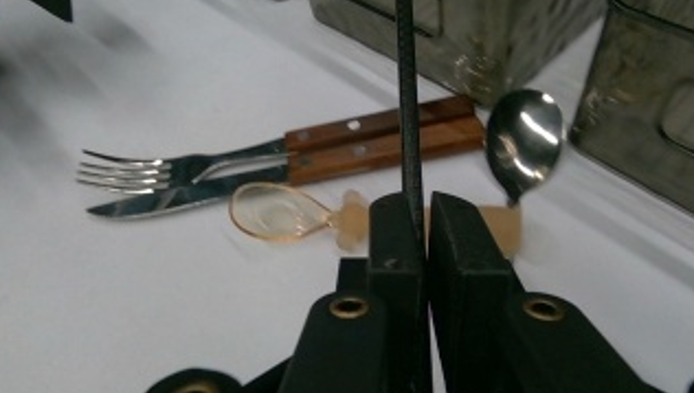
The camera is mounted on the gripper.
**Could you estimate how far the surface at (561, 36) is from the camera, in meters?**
~0.25 meters

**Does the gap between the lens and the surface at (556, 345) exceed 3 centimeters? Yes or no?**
yes

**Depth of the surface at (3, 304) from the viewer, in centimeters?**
~23 centimeters

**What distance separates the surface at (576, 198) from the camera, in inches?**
~8 inches

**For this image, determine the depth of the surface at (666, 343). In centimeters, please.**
~17 centimeters

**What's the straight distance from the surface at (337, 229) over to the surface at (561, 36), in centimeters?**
~16 centimeters

